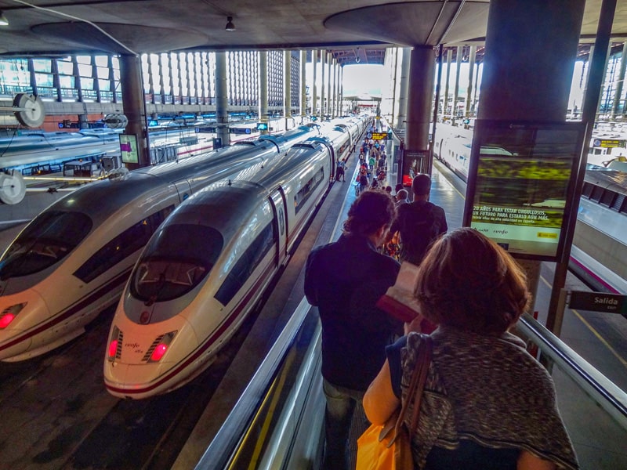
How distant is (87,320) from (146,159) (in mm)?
12095

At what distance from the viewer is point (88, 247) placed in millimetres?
6820

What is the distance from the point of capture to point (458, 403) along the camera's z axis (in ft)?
4.04

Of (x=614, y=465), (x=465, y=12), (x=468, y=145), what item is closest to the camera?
(x=614, y=465)

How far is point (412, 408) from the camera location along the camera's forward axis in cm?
127

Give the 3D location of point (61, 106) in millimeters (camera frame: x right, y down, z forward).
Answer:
(-16116, -8196, 26453)

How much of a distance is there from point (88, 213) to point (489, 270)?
7.38 m

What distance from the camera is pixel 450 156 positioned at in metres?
33.9

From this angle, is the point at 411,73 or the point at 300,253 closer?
the point at 300,253

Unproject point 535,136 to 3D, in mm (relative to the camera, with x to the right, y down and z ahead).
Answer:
(1997, -884, 3717)

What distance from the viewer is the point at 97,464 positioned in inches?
185

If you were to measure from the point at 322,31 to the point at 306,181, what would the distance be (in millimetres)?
5775

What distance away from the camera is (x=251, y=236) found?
693cm

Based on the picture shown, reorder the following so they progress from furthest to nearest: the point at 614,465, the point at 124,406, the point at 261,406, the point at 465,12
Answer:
the point at 465,12, the point at 124,406, the point at 614,465, the point at 261,406

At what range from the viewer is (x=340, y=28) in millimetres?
13141

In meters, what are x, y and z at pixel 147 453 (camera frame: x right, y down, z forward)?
(-1.98, 2.61, 4.93)

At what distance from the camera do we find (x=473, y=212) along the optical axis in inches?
163

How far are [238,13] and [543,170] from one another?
10773 mm

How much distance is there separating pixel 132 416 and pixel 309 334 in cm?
334

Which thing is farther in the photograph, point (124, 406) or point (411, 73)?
point (411, 73)

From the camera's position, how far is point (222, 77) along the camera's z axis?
26.0m

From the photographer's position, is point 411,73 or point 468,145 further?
point 468,145

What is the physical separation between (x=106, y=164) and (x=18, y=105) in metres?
13.5
